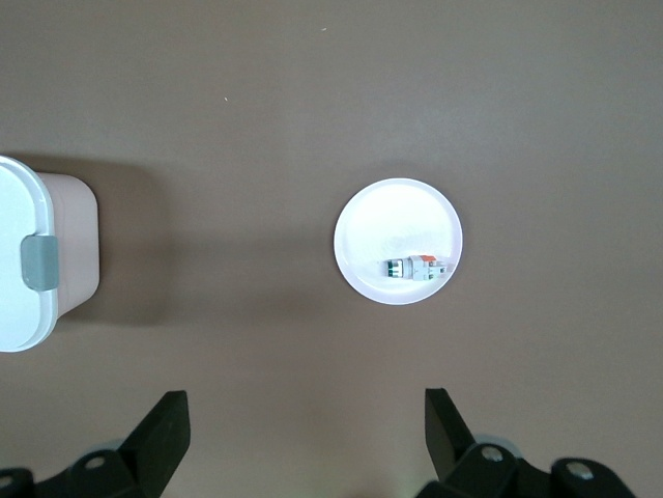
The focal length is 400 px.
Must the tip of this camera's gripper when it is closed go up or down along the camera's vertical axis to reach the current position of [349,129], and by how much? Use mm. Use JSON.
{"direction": "up", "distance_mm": 231}

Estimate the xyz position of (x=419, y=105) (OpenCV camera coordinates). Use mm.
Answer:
(119, -202, 558)

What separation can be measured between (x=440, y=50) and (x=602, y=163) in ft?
0.910

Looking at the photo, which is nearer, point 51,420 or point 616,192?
point 616,192

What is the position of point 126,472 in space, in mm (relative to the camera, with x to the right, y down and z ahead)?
(-52, 56, 100)

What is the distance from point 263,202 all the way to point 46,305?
11.83 inches

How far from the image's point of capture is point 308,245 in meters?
0.600

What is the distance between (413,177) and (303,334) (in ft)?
0.951

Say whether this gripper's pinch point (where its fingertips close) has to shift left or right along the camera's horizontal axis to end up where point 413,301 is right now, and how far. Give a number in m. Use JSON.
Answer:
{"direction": "right", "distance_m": 0.128}

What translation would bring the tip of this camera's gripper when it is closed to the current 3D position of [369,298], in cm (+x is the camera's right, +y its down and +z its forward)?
(6.3, 1.1, 42.9)

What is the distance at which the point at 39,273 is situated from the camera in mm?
460

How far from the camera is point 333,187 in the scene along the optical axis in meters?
0.583

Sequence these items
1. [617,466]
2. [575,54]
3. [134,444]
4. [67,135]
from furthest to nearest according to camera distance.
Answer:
1. [617,466]
2. [67,135]
3. [575,54]
4. [134,444]

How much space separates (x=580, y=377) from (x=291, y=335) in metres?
0.454

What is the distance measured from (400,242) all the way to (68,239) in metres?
0.444

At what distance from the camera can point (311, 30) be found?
547 millimetres

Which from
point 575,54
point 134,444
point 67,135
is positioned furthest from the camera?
point 67,135

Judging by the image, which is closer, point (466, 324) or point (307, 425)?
point (466, 324)

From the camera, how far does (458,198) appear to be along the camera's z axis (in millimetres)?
578

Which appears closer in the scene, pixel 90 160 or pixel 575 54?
pixel 575 54

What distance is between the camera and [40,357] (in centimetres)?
65.3

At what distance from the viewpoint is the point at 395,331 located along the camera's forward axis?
0.617m

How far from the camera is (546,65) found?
54.1cm

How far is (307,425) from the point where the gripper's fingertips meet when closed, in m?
0.540

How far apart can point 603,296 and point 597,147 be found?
0.217 metres

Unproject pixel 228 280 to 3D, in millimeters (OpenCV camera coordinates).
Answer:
(-162, 46, 615)

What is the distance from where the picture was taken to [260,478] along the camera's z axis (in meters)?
0.675
